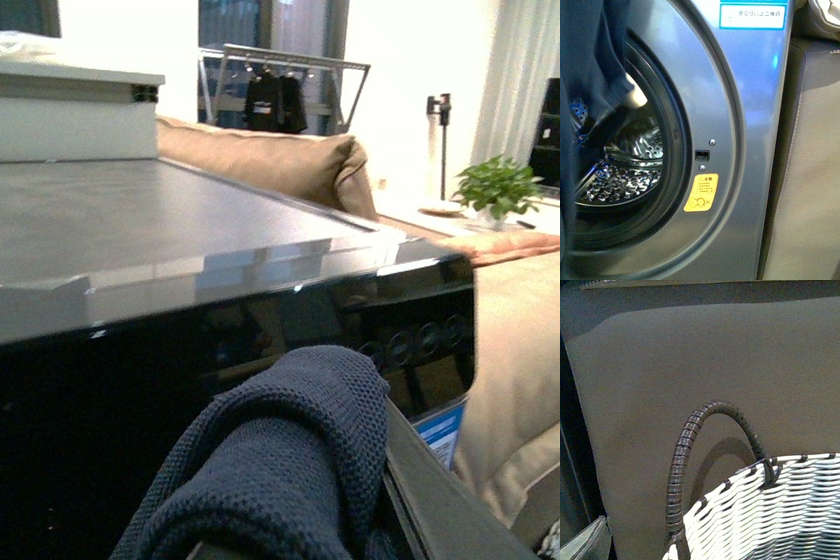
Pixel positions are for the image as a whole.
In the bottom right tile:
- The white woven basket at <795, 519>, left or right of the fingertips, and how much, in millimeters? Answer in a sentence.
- The left-right offset of the white woven basket at <795, 519> with respect to the end effector is 106 mm to the right.
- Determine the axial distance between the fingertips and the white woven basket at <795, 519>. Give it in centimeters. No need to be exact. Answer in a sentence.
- To be level with the white woven basket at <795, 519>, the gripper must still advance 19 cm.
